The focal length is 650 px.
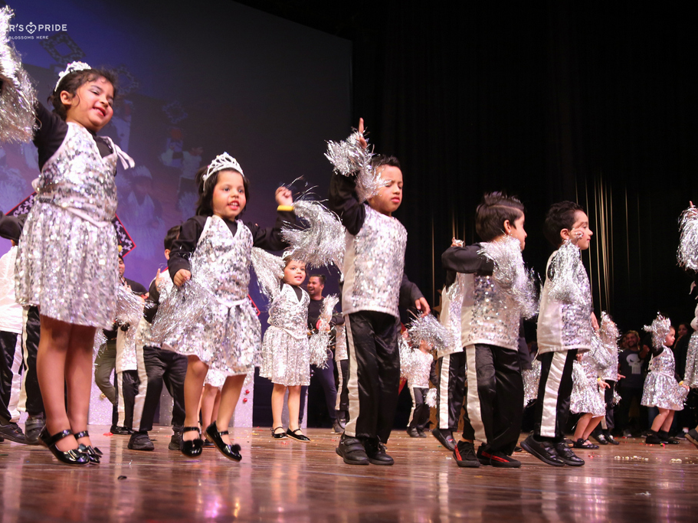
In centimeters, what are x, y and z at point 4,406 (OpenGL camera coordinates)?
(-204, -86, -386)

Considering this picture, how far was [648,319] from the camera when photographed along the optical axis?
934 centimetres

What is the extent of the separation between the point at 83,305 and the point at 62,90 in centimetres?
82

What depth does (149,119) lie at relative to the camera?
7.55 meters

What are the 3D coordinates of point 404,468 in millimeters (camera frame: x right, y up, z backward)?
(220, -824, -2603)

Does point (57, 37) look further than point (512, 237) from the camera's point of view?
Yes

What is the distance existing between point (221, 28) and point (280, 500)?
795cm

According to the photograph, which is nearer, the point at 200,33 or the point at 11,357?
the point at 11,357

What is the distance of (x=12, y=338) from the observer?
411cm

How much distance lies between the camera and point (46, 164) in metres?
2.29

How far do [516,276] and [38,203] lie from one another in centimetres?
197

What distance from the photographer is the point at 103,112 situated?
8.07 ft

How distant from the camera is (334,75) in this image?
9647 mm

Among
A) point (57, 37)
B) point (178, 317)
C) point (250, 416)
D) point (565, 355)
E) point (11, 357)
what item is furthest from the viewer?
point (250, 416)

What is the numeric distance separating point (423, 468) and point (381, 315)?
70cm

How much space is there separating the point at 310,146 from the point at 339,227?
6.18 meters

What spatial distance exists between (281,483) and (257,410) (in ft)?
23.2

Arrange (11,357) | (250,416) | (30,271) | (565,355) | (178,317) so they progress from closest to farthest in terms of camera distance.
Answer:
(30,271), (178,317), (565,355), (11,357), (250,416)

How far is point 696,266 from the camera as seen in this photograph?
4.26 meters

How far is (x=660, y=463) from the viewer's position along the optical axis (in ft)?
11.3

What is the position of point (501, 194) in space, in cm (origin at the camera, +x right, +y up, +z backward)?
(77, 34, -330)

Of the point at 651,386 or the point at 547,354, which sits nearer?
the point at 547,354

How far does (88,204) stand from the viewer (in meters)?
2.30
